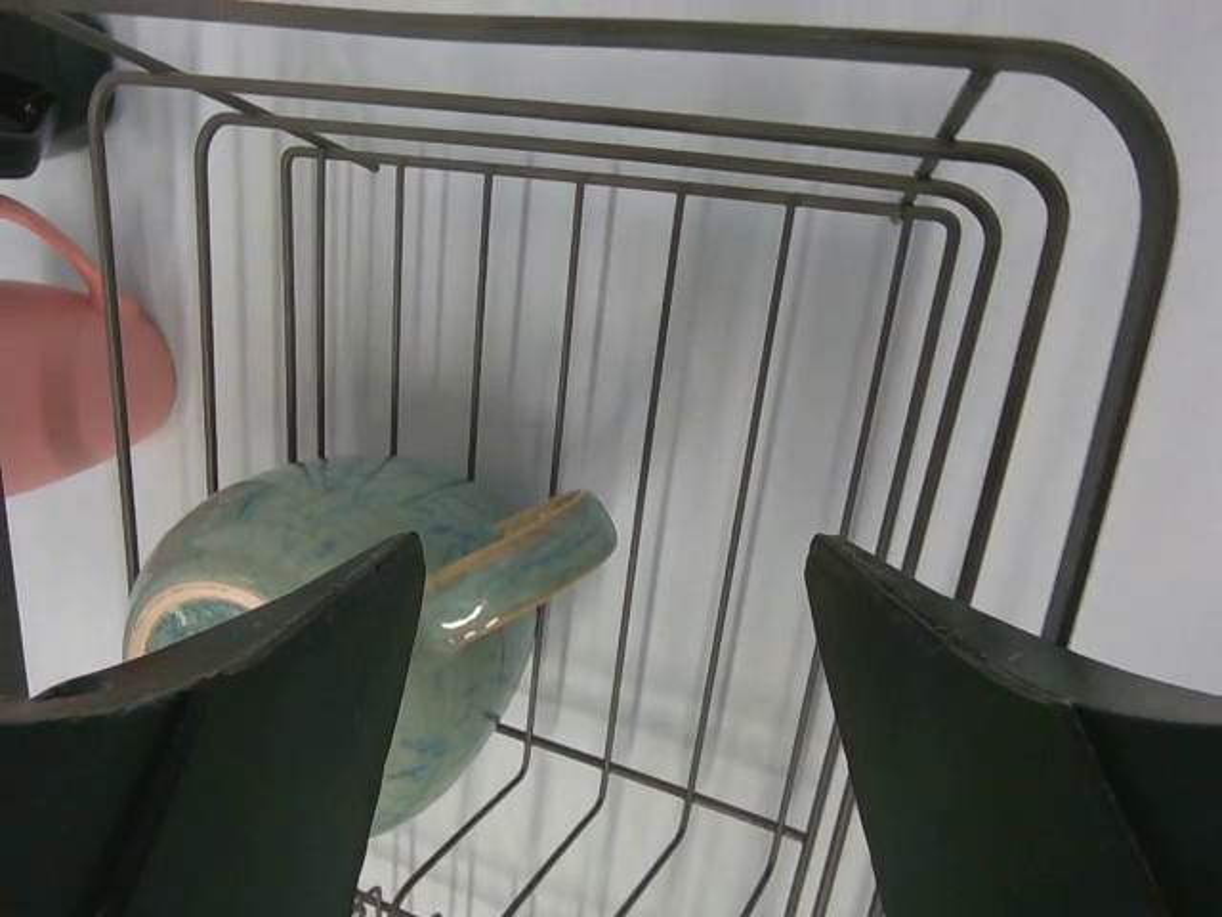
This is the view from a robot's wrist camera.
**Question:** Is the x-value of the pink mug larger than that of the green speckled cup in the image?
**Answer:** no

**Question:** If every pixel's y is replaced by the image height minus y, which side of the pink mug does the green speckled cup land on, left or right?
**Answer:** right

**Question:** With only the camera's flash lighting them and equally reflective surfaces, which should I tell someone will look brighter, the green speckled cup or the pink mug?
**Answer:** the green speckled cup

